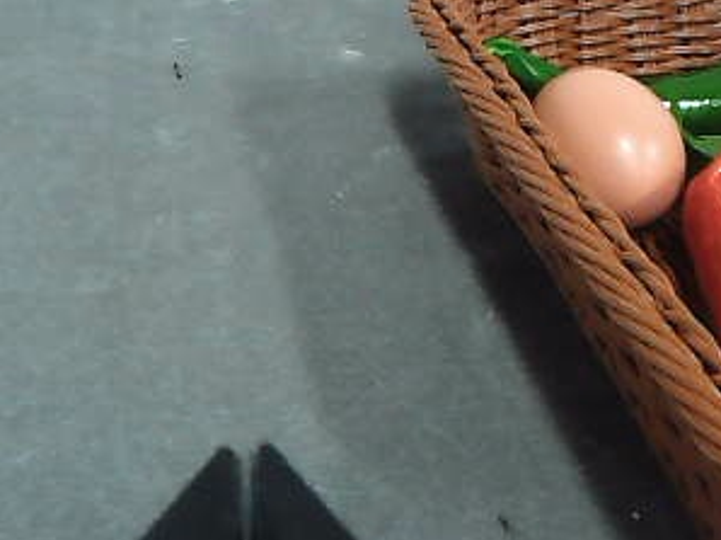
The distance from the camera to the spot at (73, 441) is twenty-nine centimetres.
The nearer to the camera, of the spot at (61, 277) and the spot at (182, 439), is the spot at (182, 439).
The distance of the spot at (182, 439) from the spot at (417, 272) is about ten centimetres.
